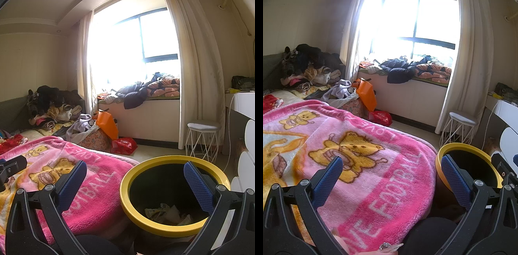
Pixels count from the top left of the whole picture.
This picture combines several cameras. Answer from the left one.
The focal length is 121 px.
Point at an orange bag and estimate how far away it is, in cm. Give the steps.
Location: (107, 123)
Edges: (98, 113), (118, 134)
Apparent span = √((118 - 98)² + (134 - 113)²) = 29 px
Physical span ≈ 40.9 cm
Depth = focal length × physical span / apparent span = 121 × 40.9 / 29 = 170.7 cm
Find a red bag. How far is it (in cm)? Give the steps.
Location: (124, 145)
Edges: (111, 144), (137, 147)
Apparent span = √((137 - 111)² + (147 - 144)²) = 26 px
Physical span ≈ 36.1 cm
Depth = focal length × physical span / apparent span = 121 × 36.1 / 26 = 168.0 cm
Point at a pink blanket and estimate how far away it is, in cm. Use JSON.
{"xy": [97, 188], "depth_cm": 28.4}
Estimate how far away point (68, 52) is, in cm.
213.9
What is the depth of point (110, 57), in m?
2.408
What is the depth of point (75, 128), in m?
1.498
